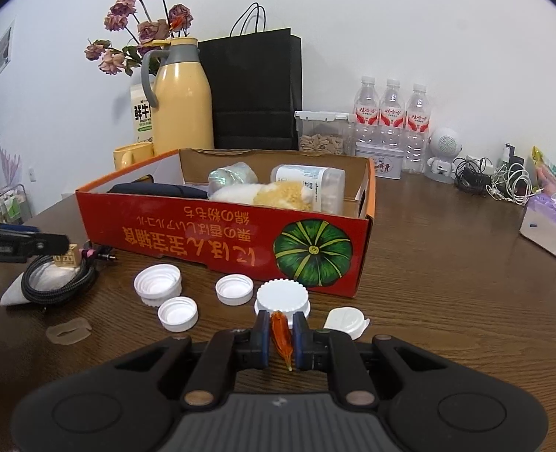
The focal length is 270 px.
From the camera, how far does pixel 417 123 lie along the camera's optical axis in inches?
21.50

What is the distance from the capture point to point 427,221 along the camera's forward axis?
0.350 metres

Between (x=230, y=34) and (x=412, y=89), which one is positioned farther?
(x=230, y=34)

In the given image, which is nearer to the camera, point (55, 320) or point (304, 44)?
point (55, 320)

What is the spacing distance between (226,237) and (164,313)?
0.077 m

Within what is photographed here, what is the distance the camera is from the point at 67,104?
0.864m

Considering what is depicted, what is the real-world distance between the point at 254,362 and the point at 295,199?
0.194 meters

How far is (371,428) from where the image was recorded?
0.041 m

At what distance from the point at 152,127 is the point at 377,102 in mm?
516

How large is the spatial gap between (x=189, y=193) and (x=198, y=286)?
0.494ft

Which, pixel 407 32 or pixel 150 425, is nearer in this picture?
pixel 150 425

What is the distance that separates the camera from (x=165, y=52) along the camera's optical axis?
452 mm

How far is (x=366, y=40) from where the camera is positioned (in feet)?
1.773

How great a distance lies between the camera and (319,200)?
306 mm

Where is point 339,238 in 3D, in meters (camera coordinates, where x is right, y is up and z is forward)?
(0.042, -0.008, 0.187)

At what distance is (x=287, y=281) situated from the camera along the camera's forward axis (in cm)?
20.4

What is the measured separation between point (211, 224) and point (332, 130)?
417mm

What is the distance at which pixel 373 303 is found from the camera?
204 mm

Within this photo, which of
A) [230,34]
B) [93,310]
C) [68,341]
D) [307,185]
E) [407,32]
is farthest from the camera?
[230,34]

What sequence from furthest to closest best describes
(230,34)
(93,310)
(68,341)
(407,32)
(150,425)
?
(230,34) > (407,32) > (93,310) > (68,341) > (150,425)

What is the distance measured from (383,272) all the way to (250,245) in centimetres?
12.7

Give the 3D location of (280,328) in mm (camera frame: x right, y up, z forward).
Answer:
(1, -51, 129)

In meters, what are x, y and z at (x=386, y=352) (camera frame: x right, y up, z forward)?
(0.034, -0.039, 0.074)
